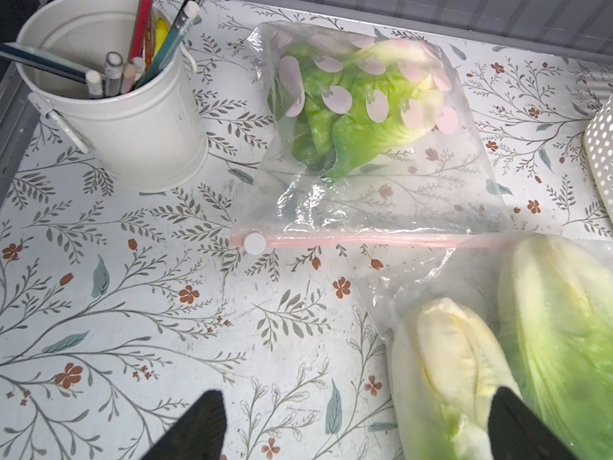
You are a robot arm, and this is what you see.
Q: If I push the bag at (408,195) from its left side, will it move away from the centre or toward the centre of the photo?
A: Away from the centre.
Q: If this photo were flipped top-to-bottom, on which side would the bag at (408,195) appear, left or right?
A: Right.
